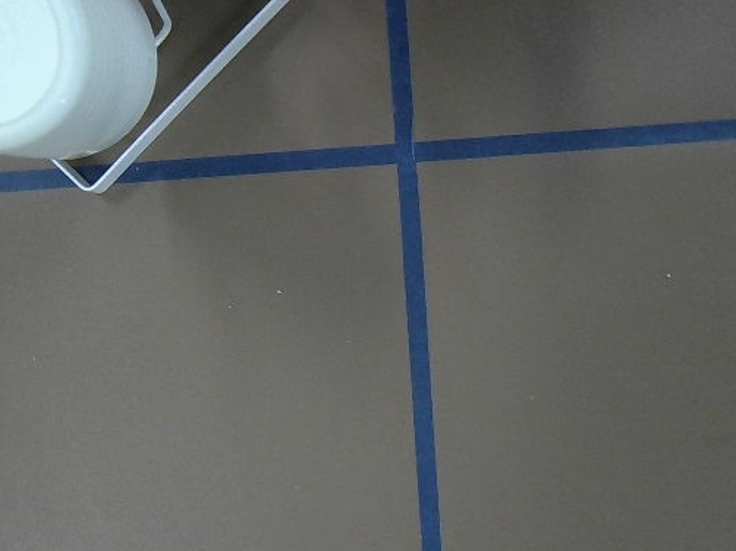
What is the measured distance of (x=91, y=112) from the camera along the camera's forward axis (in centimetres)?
19.6

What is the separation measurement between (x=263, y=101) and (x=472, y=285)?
13.6 centimetres

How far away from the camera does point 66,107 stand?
0.18 m

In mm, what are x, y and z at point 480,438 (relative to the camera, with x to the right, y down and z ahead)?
(56, 82, 341)

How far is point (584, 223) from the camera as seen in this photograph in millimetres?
338

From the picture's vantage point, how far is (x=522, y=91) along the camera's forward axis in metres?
0.33

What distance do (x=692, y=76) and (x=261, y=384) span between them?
258mm

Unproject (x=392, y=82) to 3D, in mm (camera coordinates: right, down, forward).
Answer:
(12, -93, 332)

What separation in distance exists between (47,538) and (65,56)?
0.864 feet

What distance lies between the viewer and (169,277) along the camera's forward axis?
0.33 m

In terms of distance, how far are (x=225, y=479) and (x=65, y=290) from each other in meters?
0.12

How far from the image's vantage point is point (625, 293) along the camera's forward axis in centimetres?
34.0

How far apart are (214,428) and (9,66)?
0.21 m

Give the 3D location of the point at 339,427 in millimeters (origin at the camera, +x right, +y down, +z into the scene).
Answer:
(-14, 76, 339)

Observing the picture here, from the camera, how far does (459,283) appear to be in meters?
0.34

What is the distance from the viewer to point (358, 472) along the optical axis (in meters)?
0.34

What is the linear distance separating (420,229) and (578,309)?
0.288ft

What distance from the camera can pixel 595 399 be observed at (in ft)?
1.12
